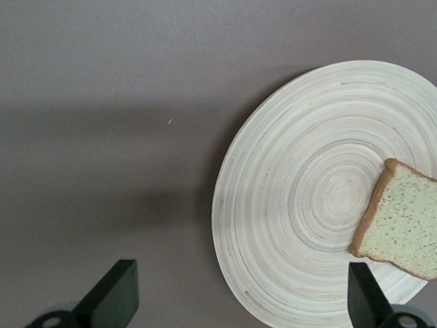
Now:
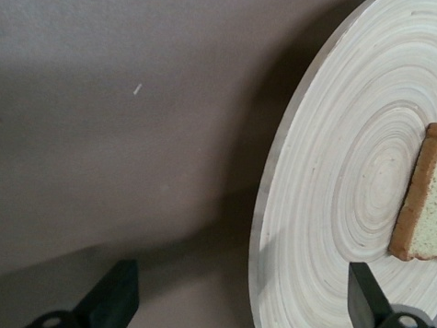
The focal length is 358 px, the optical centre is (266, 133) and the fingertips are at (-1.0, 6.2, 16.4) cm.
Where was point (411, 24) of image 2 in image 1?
[346, 89]
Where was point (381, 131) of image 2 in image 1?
[334, 158]
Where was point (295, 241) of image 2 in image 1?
[252, 216]
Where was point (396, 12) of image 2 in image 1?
[325, 83]
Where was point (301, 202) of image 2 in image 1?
[256, 192]
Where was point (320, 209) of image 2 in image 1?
[277, 201]
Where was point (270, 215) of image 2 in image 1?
[223, 191]
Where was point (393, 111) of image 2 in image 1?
[345, 146]
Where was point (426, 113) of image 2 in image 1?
[383, 150]
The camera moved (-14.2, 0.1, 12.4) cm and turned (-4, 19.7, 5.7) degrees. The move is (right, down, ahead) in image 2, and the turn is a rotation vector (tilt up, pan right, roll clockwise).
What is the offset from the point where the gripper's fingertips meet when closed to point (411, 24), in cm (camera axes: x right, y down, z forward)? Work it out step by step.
Same point in image 1: (346, 89)
Lens distortion: small
Corrected for the turn = (346, 89) rotated by (4, -19.7, -5.7) degrees = (216, 62)
Disparity in x = 216 - 411 = -195 px
Pixels from centre = 216 - 266 = -50 px
Depth = (focal length · move right - pixels from centre · move ahead) / disparity = (358 · (-14.2) - (-50) · 12.4) / (-195) = (-5083.6 - (-620)) / (-195) = -4463.6 / (-195) = 22.9 cm
Right of the camera = (x - centre x) · depth / focal length = (411 - 266) · 22.9 / 358 = 9.3 cm
Down from the camera = (y - centre y) · depth / focal length = (24 - 133) · 22.9 / 358 = -7.0 cm
Offset = (right, down, depth) - fingertips = (9.3, -7.0, 22.9) - (-1.0, 6.2, 16.4) = (10.3, -13.2, 6.5) cm
Between the fingers? no
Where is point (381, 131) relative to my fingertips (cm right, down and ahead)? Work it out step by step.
Same point in image 1: (334, 158)
Lens distortion: small
Corrected for the turn = (334, 158) rotated by (4, -19.7, -5.7) degrees = (211, 132)
Disparity in x = 211 - 381 = -170 px
Pixels from centre = 211 - 266 = -55 px
Depth = (focal length · move right - pixels from centre · move ahead) / disparity = (358 · (-14.2) - (-55) · 12.4) / (-170) = (-5083.6 - (-682)) / (-170) = -4401.6 / (-170) = 25.9 cm
Right of the camera = (x - centre x) · depth / focal length = (381 - 266) · 25.9 / 358 = 8.3 cm
Down from the camera = (y - centre y) · depth / focal length = (131 - 133) · 25.9 / 358 = -0.1 cm
Offset = (right, down, depth) - fingertips = (8.3, -0.1, 25.9) - (-1.0, 6.2, 16.4) = (9.3, -6.3, 9.5) cm
Between the fingers? no
